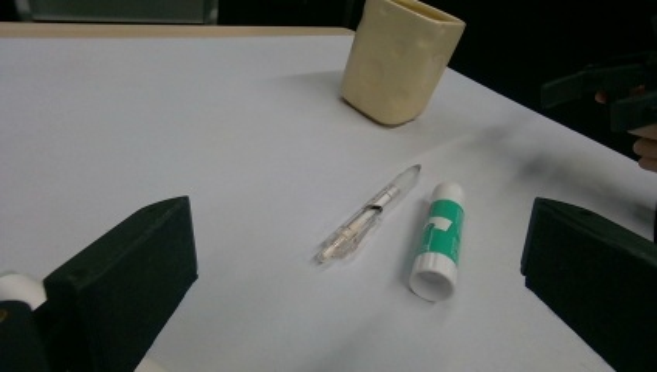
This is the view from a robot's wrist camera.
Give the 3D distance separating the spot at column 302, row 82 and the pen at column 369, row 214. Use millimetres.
218
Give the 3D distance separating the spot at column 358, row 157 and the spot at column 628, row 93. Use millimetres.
262
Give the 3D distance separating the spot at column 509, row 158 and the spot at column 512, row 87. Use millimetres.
811
